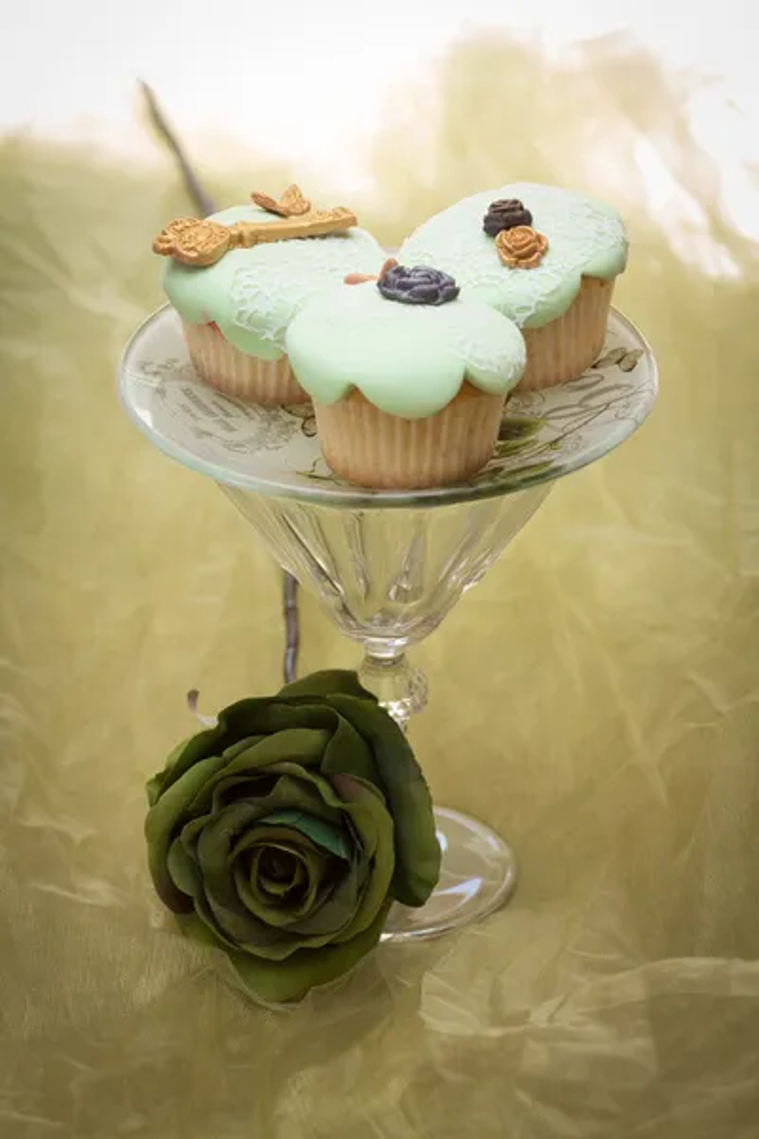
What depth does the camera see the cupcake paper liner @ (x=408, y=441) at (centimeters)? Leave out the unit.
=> 84.6
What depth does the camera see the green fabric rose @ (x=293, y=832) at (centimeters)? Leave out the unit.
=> 87.4
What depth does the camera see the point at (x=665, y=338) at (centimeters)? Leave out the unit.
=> 117.9
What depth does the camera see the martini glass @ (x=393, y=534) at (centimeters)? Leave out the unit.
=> 90.3
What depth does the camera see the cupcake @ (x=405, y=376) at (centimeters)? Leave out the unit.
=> 83.9
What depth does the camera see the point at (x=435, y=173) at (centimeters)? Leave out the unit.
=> 122.1
